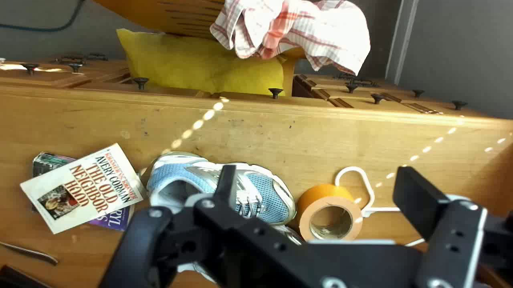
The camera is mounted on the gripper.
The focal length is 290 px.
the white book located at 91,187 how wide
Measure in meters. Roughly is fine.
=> 0.11 meters
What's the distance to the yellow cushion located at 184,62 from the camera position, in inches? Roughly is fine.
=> 28 inches
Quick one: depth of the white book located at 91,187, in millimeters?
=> 500 millimeters
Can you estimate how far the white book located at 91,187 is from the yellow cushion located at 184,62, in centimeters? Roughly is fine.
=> 36 centimeters
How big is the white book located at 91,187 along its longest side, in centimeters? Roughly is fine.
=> 18 centimeters
